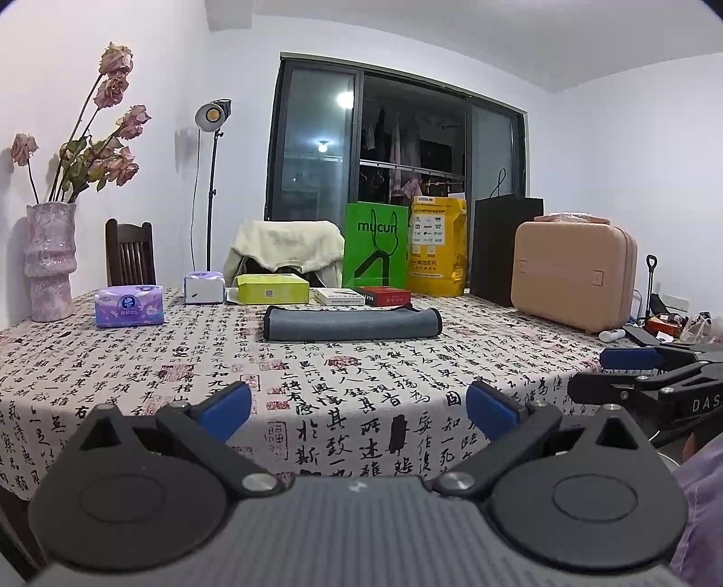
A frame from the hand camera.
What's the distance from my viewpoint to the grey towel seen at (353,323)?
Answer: Roughly 532 mm
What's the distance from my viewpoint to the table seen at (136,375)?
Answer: Roughly 324 mm
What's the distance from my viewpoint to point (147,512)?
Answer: Roughly 42 mm
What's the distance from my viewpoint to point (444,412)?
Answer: Roughly 338 mm
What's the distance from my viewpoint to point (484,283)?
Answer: Roughly 1039 mm
